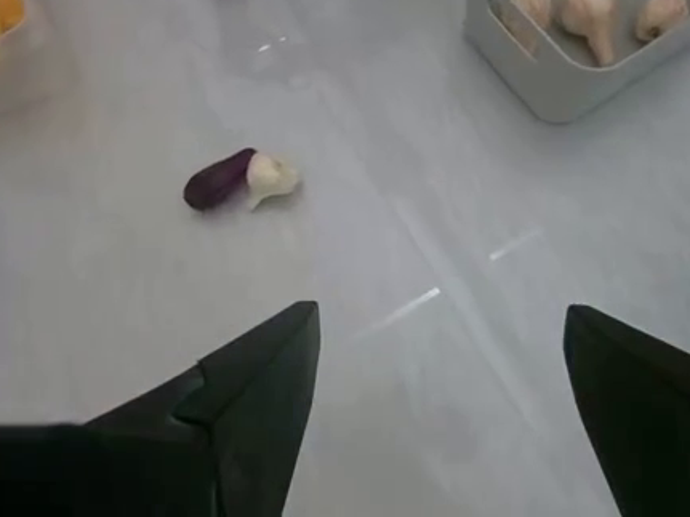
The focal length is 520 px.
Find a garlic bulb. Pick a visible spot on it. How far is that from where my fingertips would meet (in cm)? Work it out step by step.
Where the fingertips would meet: pixel (446, 320), depth: about 10.9 cm
Garlic bulb: pixel (585, 10), depth: about 37.7 cm
Forward = object depth - fingertip depth = 37.7 - 10.9 = 26.8 cm
Right of the fingertips: about 12.8 cm
Down from the fingertips: about -18.1 cm
Distance = sqrt(forward^2 + right^2 + down^2) = sqrt(26.8^2 + 12.8^2 + (-18.1)^2) = 34.8 cm
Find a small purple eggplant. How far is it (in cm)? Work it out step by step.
Location: (212, 186)
Edges: (186, 202), (249, 164)
Span in pixels = sqrt((249 - 186)^2 + (202 - 164)^2) = 74 px
True span: about 4.9 cm
Distance from the camera = focal length * true span / span in pixels = 520 * 4.9 / 74 = 34.4 cm
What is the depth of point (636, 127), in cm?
39.2
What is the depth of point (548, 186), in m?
0.376
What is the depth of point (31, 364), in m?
0.333
